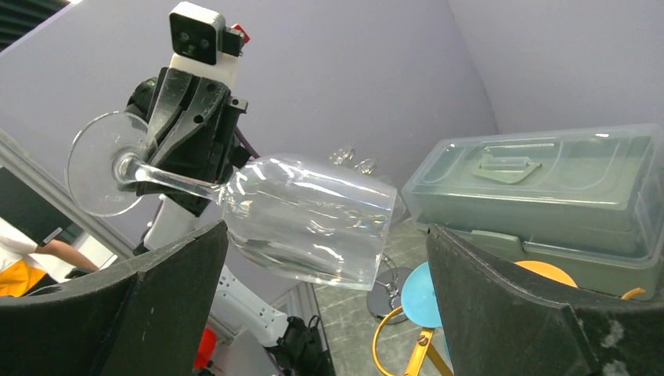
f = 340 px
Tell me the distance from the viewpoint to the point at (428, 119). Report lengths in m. Roughly 0.946 metres from the viewpoint.
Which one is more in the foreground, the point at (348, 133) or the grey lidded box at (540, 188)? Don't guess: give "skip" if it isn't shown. It's the grey lidded box at (540, 188).
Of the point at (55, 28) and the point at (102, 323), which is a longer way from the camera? The point at (55, 28) lies farther out.
